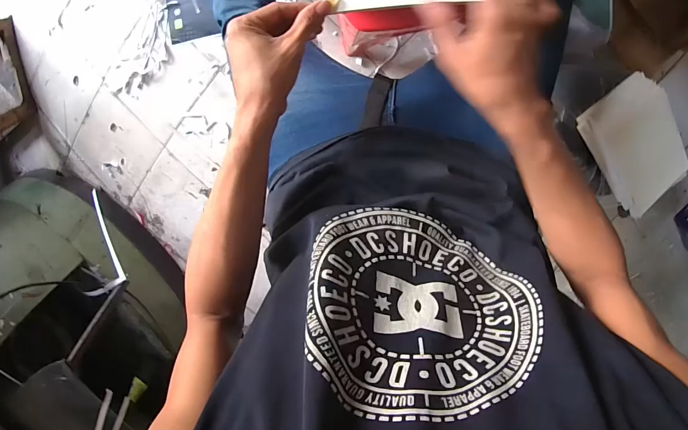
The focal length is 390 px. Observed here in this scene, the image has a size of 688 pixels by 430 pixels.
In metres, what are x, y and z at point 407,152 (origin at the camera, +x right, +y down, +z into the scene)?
(0.068, -0.067, 0.406)

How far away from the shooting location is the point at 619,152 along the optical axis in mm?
581

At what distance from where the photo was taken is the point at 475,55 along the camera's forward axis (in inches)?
10.59

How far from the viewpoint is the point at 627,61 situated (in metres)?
0.825

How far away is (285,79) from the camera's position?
32.4 centimetres

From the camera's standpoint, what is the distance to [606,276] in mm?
326

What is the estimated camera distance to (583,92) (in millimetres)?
649

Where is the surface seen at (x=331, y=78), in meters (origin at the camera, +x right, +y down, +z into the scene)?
(-0.019, -0.178, 0.489)

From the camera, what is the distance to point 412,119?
1.451 ft

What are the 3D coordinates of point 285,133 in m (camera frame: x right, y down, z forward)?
(-0.075, -0.101, 0.480)

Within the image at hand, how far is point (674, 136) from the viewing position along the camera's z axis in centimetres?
55.4

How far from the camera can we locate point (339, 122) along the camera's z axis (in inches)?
18.19

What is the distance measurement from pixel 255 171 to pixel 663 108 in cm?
73.3
